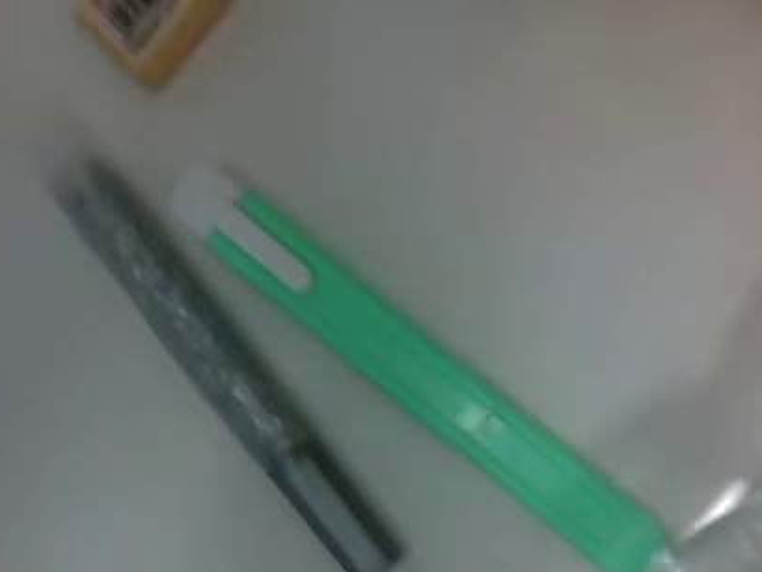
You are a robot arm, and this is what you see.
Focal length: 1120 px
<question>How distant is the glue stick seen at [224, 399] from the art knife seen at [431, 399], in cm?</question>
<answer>4.4 centimetres</answer>
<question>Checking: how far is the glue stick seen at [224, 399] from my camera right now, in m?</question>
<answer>0.238 metres</answer>
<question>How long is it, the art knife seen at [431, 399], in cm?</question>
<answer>12.3 centimetres</answer>
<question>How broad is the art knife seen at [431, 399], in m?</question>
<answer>0.015 metres</answer>
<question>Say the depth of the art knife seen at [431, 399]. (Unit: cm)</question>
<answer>22.8 centimetres</answer>
